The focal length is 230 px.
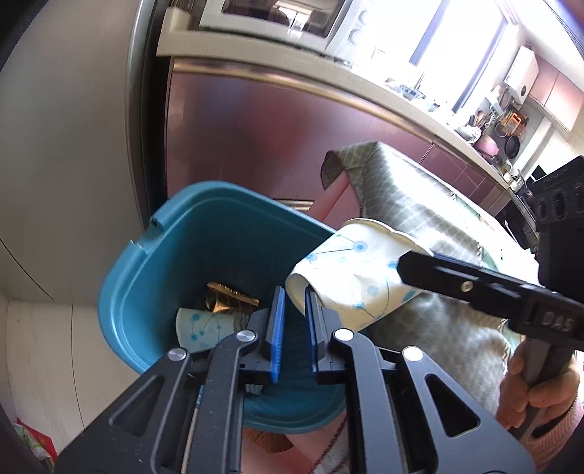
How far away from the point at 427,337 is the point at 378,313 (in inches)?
1.75

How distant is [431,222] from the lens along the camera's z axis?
21.6 cm

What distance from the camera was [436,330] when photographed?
12.1cm

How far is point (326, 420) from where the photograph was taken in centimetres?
11.4

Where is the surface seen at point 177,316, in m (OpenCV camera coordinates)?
(-0.153, 0.106, 0.255)

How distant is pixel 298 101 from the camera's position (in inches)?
15.11

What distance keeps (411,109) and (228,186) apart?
51.7 centimetres

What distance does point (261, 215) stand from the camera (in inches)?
9.12

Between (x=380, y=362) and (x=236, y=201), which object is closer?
(x=380, y=362)

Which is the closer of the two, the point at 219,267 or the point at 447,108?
the point at 219,267

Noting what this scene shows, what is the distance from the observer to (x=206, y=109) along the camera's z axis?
0.342 metres

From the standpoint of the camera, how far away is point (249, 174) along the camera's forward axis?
0.504 meters

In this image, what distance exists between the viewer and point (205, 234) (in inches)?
9.55

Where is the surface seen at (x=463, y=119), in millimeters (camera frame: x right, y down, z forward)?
(1353, -933, 1231)

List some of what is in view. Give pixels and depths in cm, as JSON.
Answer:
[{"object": "paper cup", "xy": [204, 328], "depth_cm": 25.6}, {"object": "gold wrapper", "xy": [226, 297], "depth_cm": 32.6}, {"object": "teal trash bin", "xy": [153, 263], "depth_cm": 16.9}]

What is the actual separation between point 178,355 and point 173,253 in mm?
166

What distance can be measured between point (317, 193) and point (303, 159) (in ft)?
0.448

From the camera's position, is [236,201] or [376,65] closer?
[236,201]
